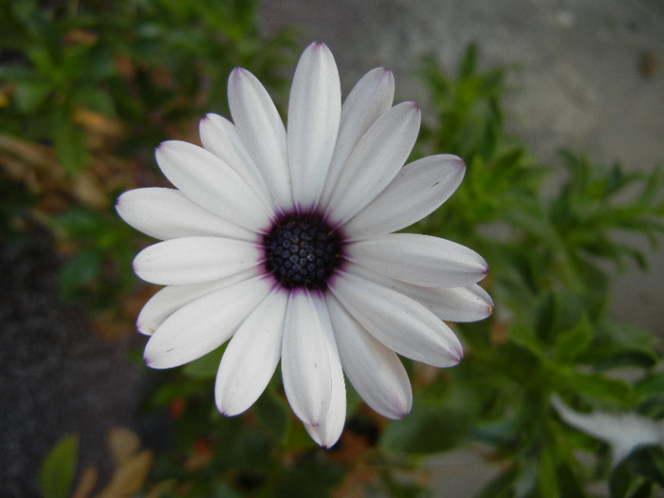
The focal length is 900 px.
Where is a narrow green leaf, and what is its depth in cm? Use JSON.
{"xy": [71, 148], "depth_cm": 20.3}
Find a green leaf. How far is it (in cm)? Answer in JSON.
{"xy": [427, 430], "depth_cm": 16.8}
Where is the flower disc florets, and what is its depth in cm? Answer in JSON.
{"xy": [302, 250], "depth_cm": 14.2}
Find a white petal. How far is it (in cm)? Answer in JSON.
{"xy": [312, 122], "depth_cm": 12.8}
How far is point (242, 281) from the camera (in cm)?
13.6
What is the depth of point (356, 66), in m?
0.275
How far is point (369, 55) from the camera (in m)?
0.276
